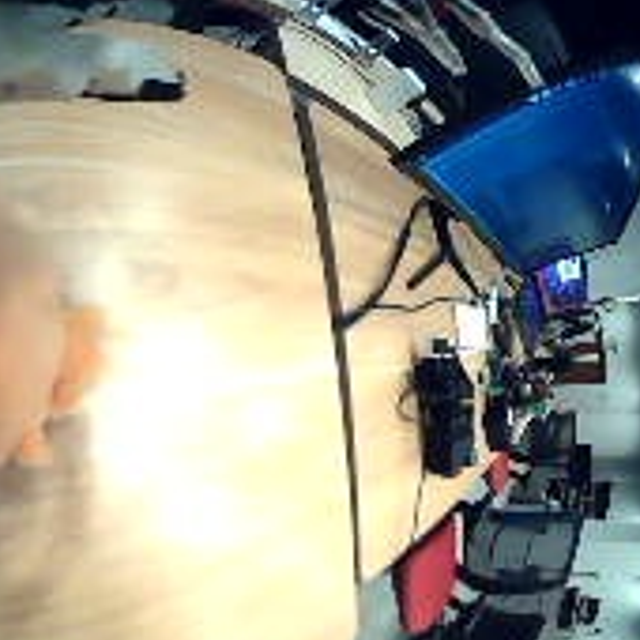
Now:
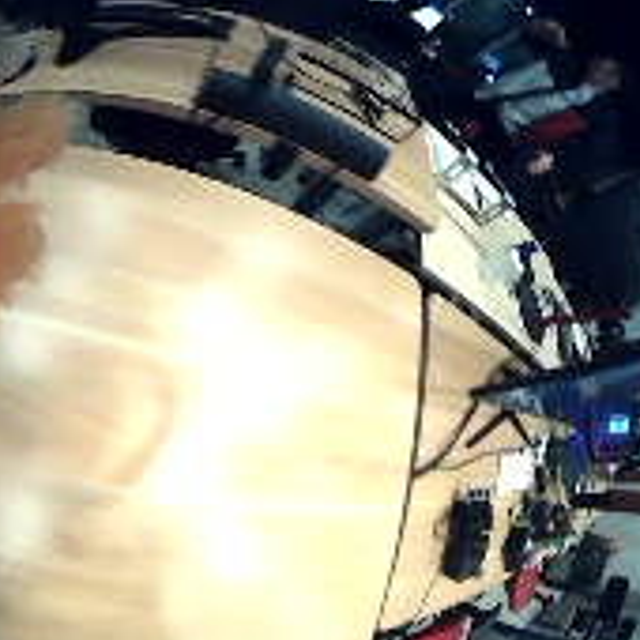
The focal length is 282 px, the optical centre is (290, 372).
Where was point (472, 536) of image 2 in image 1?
[454, 407]
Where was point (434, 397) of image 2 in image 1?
[346, 212]
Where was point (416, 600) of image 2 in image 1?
[406, 519]
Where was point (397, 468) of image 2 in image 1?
[300, 293]
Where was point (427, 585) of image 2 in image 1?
[413, 493]
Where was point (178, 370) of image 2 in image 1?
out of view
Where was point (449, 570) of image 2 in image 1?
[437, 462]
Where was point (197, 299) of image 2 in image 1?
out of view
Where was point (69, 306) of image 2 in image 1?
out of view
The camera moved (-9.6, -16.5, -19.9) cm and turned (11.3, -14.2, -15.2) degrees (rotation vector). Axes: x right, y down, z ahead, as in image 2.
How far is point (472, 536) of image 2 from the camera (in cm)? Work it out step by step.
Same point in image 1: (454, 407)
Lens distortion: too large to triangulate
Depth ≈ 49.3 cm
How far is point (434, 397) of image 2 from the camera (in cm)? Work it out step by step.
Same point in image 1: (346, 212)
Lens distortion: too large to triangulate
Depth ≈ 55.2 cm
